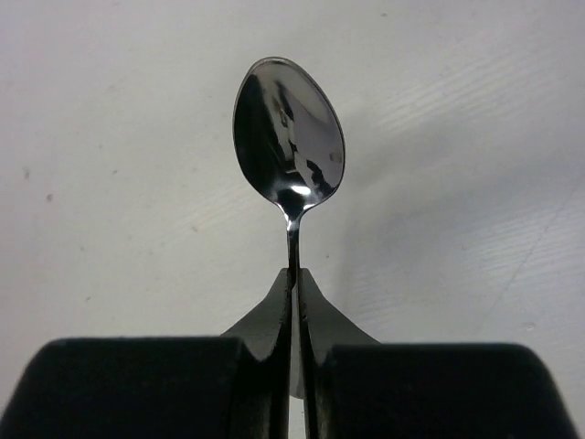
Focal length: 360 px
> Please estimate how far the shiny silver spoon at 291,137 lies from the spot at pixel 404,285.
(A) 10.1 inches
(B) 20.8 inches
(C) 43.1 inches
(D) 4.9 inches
(D) 4.9 inches
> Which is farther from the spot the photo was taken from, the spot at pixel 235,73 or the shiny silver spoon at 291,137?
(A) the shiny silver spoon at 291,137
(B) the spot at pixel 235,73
(B) the spot at pixel 235,73
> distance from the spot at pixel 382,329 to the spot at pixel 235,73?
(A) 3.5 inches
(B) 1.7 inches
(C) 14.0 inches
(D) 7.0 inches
(D) 7.0 inches
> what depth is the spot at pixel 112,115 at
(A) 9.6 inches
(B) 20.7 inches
(A) 9.6 inches
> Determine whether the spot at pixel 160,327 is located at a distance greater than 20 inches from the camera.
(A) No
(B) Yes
(A) No
